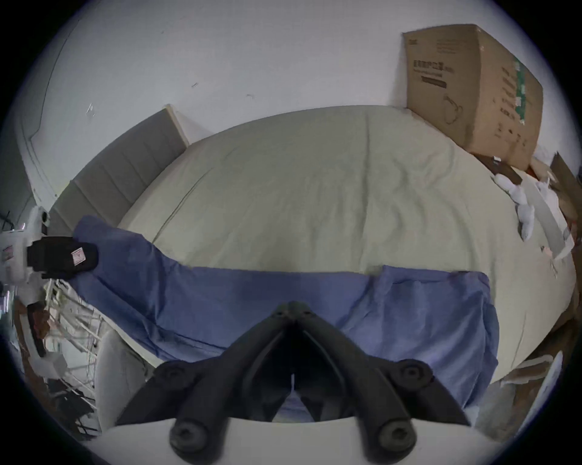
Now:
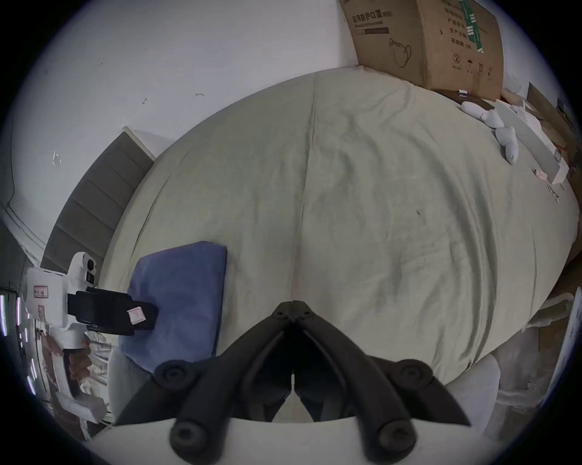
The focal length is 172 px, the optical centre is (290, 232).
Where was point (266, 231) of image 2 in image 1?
[323, 266]
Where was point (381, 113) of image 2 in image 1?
[429, 175]
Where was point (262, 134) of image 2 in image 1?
[318, 162]
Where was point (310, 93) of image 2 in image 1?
[364, 130]
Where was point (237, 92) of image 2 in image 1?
[288, 105]
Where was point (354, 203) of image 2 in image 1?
[401, 260]
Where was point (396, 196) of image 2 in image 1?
[433, 261]
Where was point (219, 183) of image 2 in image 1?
[272, 200]
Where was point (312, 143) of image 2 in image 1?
[369, 190]
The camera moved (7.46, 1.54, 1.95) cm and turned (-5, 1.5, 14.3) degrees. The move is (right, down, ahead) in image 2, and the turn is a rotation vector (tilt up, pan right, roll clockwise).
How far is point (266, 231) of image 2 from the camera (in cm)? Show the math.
Match in image 1: (323, 266)
Lens distortion: small
With the camera's turn undone = (323, 266) rotated by (5, -1.5, -14.3) degrees = (323, 242)
Parallax in x = 323 - 266 = 57 px
Pixels from centre = 323 - 290 = 33 px
Depth = (focal length * move right - pixels from centre * move ahead) / parallax = (172 * 7.46 - 33 * 1.95) / 57 = (1283.12 - 64.35) / 57 = 1218.77 / 57 = 21.4 cm
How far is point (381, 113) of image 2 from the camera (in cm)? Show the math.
Match in image 1: (429, 175)
Lens distortion: too large to triangulate
Depth ≈ 26.2 cm
